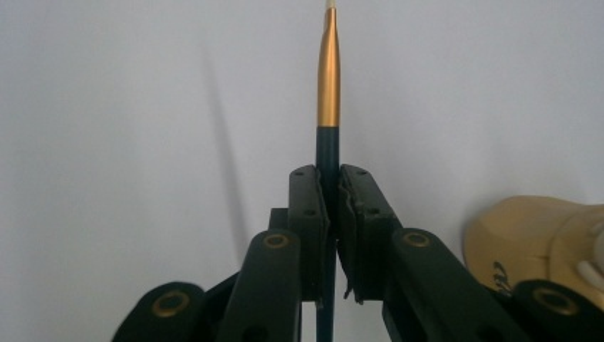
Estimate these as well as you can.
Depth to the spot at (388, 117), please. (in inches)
8.0 in from the camera.
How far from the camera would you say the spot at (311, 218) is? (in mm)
About 73 mm from the camera.
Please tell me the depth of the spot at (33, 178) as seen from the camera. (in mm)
The camera is 169 mm from the spot at (33, 178).
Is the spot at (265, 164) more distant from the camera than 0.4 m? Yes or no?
No.
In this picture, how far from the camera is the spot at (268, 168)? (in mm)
It's about 187 mm away.
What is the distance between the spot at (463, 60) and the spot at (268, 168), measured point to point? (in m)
roughly 0.157 m
